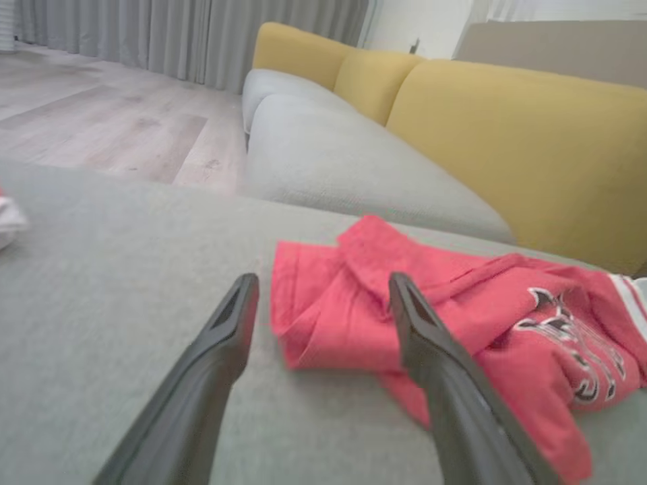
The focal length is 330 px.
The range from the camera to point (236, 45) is 3.13 metres.
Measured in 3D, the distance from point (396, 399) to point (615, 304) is 0.23 metres.
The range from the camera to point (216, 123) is 2.10 metres.
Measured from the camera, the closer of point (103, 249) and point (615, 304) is point (103, 249).
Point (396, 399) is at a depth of 0.18 metres.
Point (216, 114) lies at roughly 2.31 metres from the camera.
